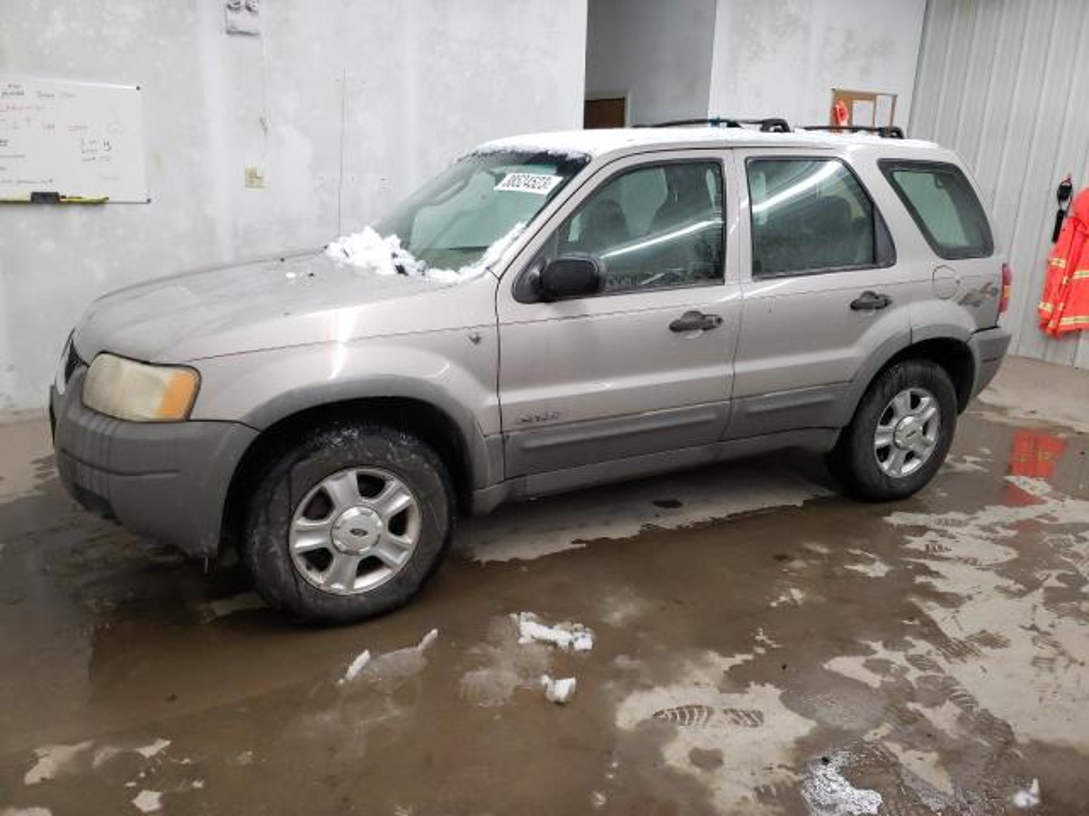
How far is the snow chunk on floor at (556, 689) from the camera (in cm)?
284.4
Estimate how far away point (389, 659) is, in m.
2.984
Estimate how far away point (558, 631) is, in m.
3.213
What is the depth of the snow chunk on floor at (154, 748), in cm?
256.1
